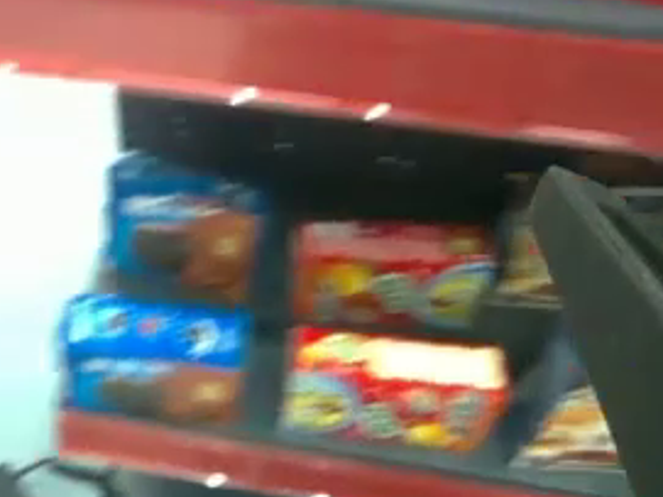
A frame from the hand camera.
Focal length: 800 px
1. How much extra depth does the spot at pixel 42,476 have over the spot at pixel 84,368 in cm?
46.2 centimeters
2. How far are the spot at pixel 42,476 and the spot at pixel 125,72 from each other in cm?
86.0 centimeters
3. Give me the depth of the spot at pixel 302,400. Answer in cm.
60.7 centimeters
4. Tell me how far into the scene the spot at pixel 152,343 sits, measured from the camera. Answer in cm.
56.3 centimeters
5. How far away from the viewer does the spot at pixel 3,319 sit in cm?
122.5 centimeters
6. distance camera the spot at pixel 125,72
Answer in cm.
32.5 centimeters
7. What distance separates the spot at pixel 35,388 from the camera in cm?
116.0 centimeters
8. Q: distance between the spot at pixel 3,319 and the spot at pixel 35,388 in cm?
14.2 centimeters
